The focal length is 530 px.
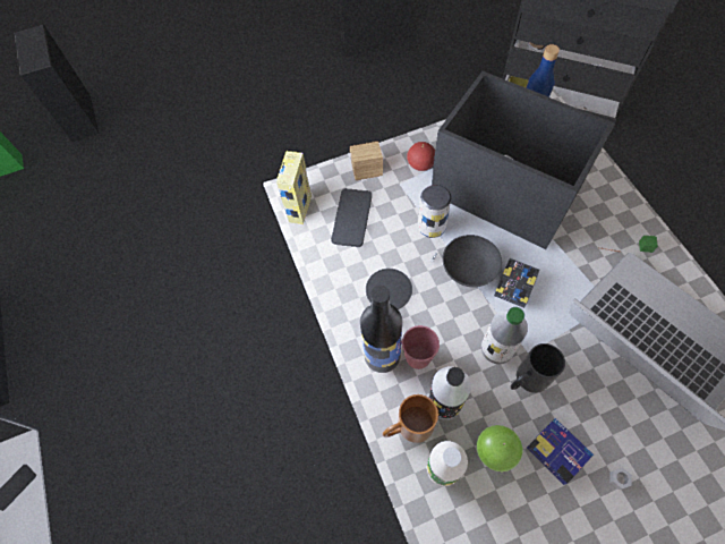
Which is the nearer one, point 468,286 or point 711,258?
point 468,286

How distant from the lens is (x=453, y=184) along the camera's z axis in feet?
3.920

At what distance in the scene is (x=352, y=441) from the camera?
1839mm

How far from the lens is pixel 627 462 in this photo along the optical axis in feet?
3.214

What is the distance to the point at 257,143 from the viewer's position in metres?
2.487

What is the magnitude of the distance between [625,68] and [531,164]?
144.5 centimetres

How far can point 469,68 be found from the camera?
2.655 m

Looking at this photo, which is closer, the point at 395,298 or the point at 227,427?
the point at 395,298

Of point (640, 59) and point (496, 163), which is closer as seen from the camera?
point (496, 163)

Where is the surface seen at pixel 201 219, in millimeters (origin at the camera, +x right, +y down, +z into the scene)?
(-705, -230, 2300)

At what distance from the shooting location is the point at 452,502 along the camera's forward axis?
96.1cm

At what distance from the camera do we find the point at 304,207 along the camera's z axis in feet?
4.060

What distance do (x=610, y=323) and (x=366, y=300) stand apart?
0.510m

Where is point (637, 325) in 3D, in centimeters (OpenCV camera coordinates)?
(56.7, 11.1, 108.8)

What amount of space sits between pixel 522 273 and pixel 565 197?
0.192 meters

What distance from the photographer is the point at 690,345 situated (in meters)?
1.064

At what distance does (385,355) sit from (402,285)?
0.749 ft
